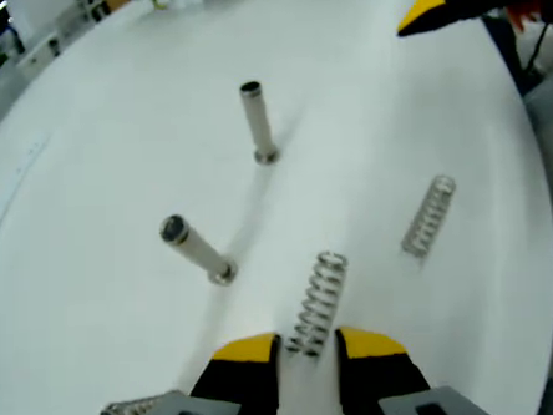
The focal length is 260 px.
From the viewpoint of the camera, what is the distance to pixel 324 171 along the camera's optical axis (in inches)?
6.45

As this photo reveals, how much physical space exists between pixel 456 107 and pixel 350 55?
117mm

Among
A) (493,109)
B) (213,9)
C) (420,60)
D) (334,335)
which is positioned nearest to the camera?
(334,335)

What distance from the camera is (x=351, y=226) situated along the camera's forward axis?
0.471 feet

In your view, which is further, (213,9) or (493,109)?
(213,9)

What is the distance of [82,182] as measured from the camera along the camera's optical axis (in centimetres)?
19.8

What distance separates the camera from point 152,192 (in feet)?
0.58

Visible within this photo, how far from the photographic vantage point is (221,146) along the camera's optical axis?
187mm

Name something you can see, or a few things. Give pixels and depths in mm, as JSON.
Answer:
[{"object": "pins", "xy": [196, 248], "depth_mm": 101}]

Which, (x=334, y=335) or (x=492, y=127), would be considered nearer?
(x=334, y=335)

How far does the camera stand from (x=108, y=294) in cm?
14.3

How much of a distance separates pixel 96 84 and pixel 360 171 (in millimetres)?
397

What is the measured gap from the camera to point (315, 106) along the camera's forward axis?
19.5 cm

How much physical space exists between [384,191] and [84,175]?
0.26 m

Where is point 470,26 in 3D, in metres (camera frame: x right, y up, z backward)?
(0.314, 0.310, -0.276)

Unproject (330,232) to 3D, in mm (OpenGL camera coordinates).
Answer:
(30, -14, -144)

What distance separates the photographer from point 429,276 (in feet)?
0.40

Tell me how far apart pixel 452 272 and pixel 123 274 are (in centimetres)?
20.0
